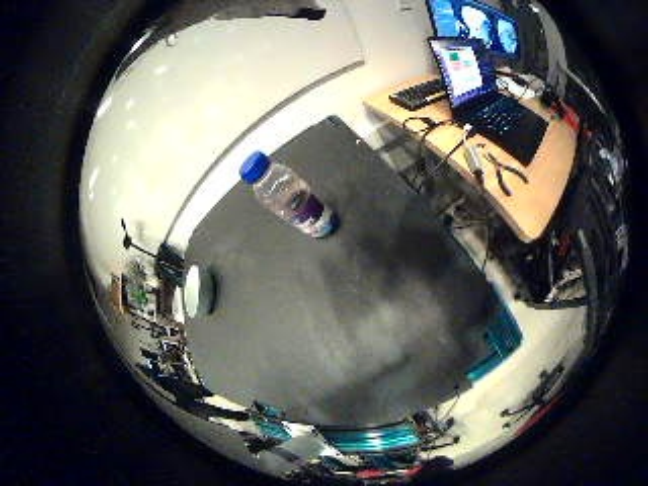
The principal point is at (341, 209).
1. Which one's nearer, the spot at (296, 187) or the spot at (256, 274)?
the spot at (296, 187)
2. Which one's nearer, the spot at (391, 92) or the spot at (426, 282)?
the spot at (426, 282)
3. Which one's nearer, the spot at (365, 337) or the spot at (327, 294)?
the spot at (365, 337)
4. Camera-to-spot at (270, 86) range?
roughly 43.3 cm
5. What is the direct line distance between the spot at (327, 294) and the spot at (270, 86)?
roughly 69.2 cm
